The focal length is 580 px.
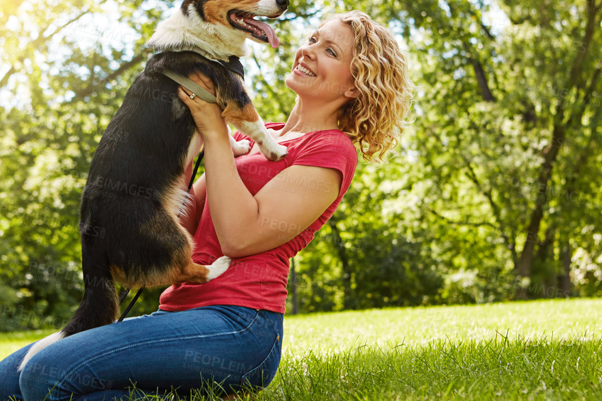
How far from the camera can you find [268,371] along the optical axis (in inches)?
95.2

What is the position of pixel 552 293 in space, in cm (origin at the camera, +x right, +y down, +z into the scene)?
(668, 247, 1559)

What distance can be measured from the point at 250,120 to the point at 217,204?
505mm

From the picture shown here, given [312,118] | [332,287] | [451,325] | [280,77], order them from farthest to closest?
[332,287] > [280,77] > [451,325] > [312,118]

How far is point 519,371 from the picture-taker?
2377 millimetres

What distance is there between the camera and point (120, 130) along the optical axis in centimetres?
244

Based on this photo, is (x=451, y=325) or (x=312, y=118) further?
(x=451, y=325)

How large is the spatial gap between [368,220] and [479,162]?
5.14m

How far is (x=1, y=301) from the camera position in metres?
11.8

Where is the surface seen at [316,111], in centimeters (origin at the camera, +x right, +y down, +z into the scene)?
(7, -42, 272)

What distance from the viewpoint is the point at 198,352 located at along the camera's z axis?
7.07ft

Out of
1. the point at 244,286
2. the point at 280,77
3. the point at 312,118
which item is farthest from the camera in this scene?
the point at 280,77

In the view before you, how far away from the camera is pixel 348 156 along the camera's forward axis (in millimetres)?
2441

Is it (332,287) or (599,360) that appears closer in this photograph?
(599,360)

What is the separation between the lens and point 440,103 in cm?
1607

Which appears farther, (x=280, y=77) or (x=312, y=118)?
(x=280, y=77)

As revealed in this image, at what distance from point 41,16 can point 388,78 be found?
1401 centimetres

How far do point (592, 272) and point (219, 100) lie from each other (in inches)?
896

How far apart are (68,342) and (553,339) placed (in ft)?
8.04

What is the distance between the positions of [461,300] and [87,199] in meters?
16.3

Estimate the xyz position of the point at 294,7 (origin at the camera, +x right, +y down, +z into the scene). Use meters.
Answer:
(-0.15, -4.44, 13.16)

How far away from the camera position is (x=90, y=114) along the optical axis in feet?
46.2

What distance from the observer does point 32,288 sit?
46.9 feet
